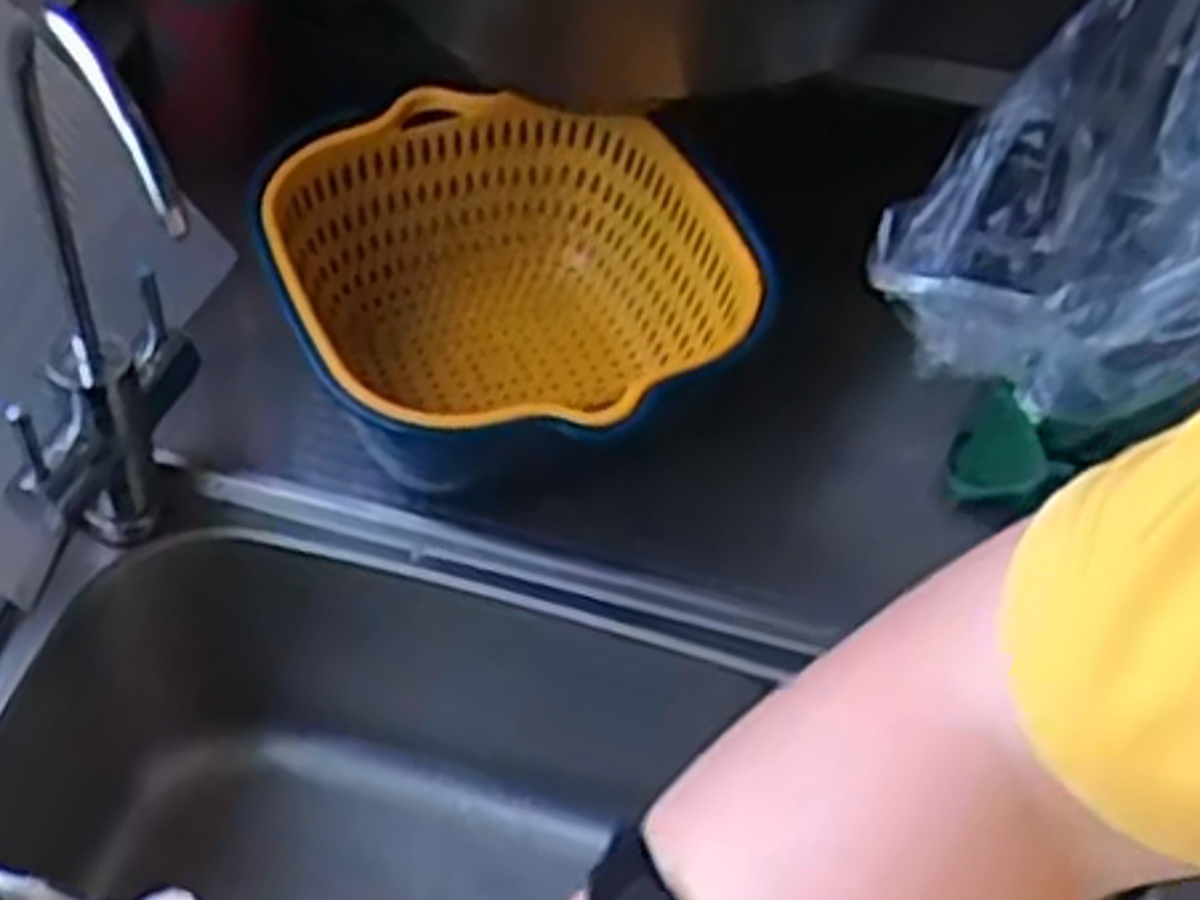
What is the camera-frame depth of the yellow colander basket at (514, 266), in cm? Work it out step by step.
Edges: (313, 367), (706, 175)
Actual size across the view ≈ 20.3 cm
Size in pixels = √((706 − 313)² + (367 − 175)²) = 437 px
Focal length ≈ 1510 px
Distance from the camera = focal length × actual size ÷ size in pixels = 1510 × 20.3 ÷ 437 = 70.1 cm
